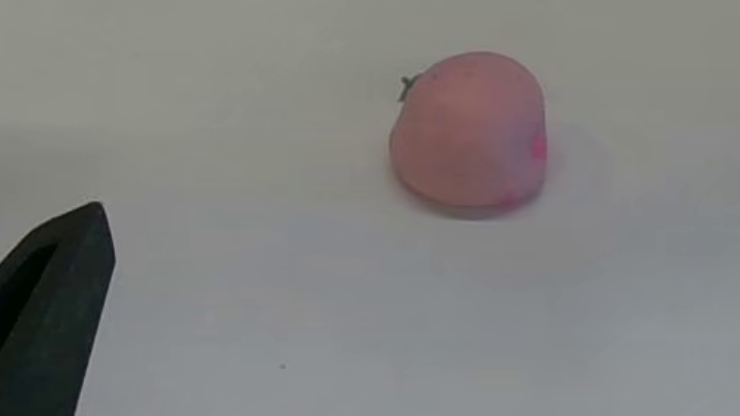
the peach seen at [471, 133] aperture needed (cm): 5.8
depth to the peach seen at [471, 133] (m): 0.343
